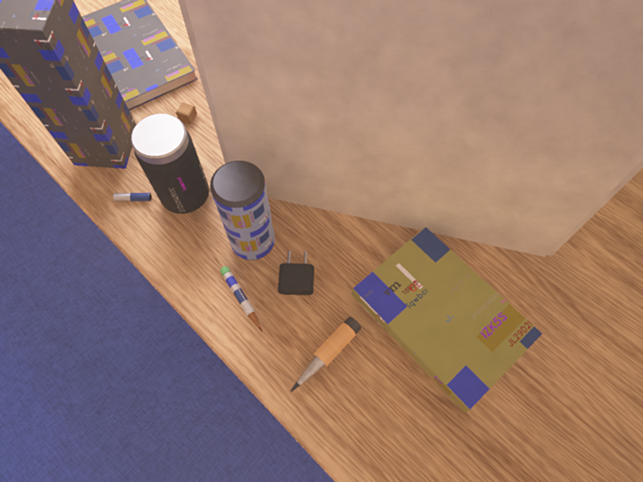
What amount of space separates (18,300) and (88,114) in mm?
953

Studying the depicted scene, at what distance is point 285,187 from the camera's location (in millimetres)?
600

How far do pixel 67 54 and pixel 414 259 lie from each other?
0.416 metres

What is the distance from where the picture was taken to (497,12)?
0.332 metres

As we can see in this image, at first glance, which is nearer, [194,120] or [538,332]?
[538,332]

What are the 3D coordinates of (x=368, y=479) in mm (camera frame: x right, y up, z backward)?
(46, -234, -496)

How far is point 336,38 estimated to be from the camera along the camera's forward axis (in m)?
0.383

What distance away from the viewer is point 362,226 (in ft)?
2.019

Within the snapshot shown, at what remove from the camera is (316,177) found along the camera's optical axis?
565mm

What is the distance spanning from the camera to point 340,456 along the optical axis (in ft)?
1.655

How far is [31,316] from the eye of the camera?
4.190ft

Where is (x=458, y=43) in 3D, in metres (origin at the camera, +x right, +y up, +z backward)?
(0.098, 0.141, -0.361)

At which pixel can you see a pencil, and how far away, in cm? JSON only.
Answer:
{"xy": [239, 296], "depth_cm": 56.6}

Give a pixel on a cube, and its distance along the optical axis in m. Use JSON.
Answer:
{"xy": [186, 112], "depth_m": 0.665}

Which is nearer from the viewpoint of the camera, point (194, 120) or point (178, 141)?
point (178, 141)

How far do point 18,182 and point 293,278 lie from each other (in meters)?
1.231

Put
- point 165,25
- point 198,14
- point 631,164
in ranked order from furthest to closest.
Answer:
1. point 165,25
2. point 631,164
3. point 198,14

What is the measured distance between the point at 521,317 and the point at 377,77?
0.308m

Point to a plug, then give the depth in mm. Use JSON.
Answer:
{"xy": [296, 277], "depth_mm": 567}

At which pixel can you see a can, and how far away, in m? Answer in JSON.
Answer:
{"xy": [243, 208], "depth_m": 0.481}

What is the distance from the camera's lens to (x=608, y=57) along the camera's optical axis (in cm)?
34.2
